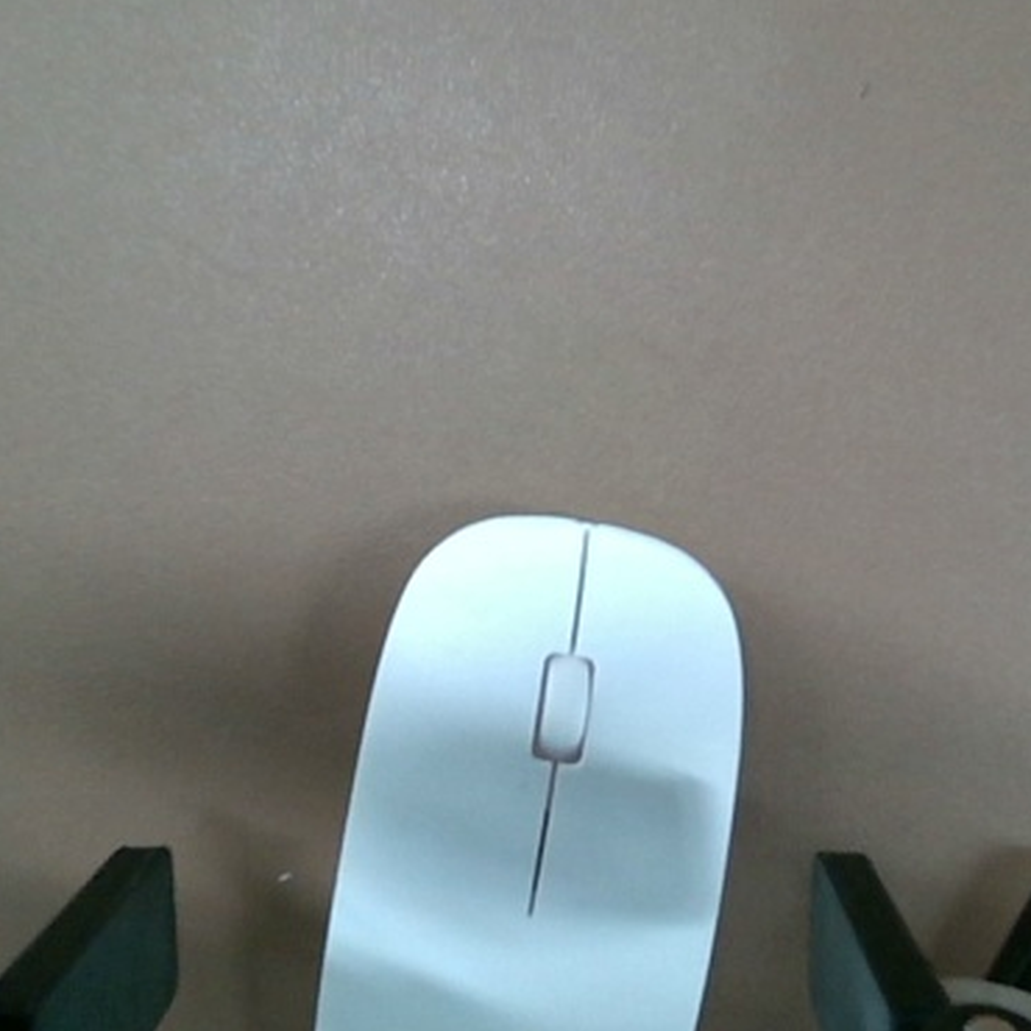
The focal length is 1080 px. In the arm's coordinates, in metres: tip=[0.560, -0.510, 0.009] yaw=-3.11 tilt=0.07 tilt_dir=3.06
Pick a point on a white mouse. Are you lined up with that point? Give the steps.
White mouse: pixel (533, 862)
Going straight down, the gripper lands at: (495, 870)
Error right in the picture ≈ 0.006 m
Error up in the picture ≈ 0.001 m
Picture right, in the arm's axes = (cos(yaw), sin(yaw)) = (cos(-3.11), sin(-3.11)) = (-1.000, -0.032)
Picture up, in the arm's axes = (-sin(yaw), cos(yaw)) = (0.032, -1.000)
Move = error right × picture right + error up × picture up = 0.006 × (-1.000, -0.032) + 0.001 × (0.032, -1.000) = (-0.006, -0.001) m
New position = tip + move = (0.560, -0.510) + (-0.006, -0.001) = (0.554, -0.511) m
Distance to move = √((-0.006)² + (-0.001)²) = 0.006 m
Lined up (within 0.02 m)? 0.006 < 0.02, so yes
